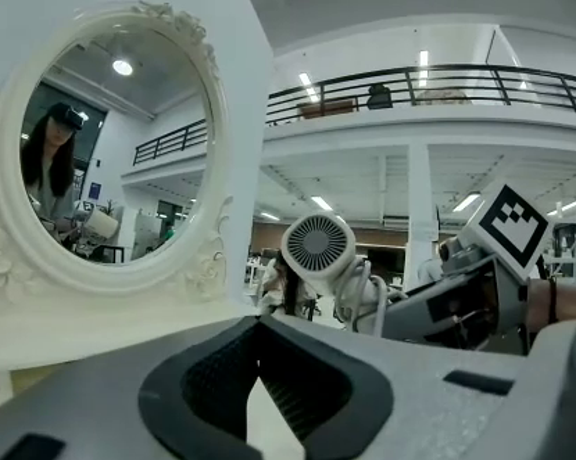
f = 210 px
pixel [408, 148] distance from lens (meters) = 2.28
pixel [235, 65] distance from lens (meters) = 0.58
pixel [447, 178] distance from lens (meters) = 3.14
pixel [344, 155] distance from lens (meters) = 2.80
pixel [374, 40] distance from lens (meters) = 3.20
pixel [326, 82] distance from lens (meters) = 3.02
pixel [146, 269] depth (from camera) (meters) = 0.37
